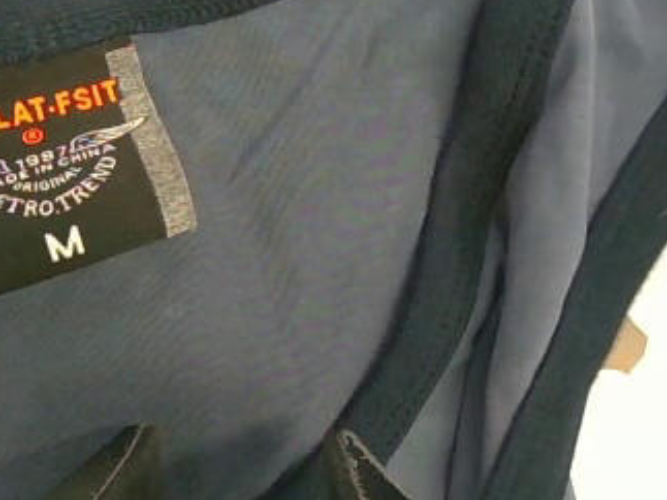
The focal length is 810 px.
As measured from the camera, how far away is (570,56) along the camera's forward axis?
0.564 feet

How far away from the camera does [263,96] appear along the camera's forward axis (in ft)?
0.527

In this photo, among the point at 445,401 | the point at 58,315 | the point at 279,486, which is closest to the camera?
the point at 58,315

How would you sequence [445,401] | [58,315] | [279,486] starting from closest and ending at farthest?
[58,315] → [279,486] → [445,401]

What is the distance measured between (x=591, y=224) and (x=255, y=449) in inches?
3.43

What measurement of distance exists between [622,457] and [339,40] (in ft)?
0.434

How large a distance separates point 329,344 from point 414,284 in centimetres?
2.5

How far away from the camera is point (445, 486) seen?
184 mm

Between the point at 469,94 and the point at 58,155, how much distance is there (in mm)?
93

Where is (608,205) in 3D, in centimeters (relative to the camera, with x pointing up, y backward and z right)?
(0.9, -17.9, 5.9)

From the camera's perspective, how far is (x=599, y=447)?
21.1cm

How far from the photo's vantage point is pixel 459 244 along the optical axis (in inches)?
7.12

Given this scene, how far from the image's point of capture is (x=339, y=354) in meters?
0.169

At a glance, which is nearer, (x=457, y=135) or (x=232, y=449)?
(x=232, y=449)

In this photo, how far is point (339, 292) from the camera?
169 millimetres

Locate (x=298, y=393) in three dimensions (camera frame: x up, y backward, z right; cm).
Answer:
(-3.0, -16.4, -0.7)

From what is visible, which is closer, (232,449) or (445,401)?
(232,449)

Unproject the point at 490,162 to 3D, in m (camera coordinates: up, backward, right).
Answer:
(0.019, -0.180, 0.034)

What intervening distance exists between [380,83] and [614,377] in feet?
0.332

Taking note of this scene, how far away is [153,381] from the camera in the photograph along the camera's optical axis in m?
0.148

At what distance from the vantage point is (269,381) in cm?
16.1

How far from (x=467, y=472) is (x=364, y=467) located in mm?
68
